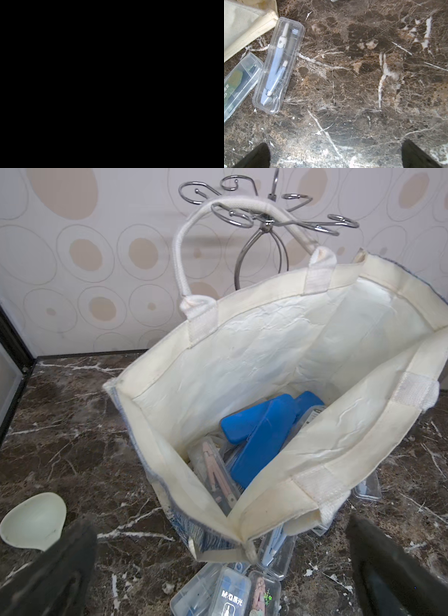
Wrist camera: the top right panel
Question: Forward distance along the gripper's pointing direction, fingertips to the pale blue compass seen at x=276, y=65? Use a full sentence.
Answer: The axial distance from the jaws to the pale blue compass seen at x=276, y=65 is 12.8 cm.

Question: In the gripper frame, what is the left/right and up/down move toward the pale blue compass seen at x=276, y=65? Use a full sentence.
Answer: The lateral and vertical move bringing the gripper in line with the pale blue compass seen at x=276, y=65 is 9.2 cm left and 0.3 cm up.

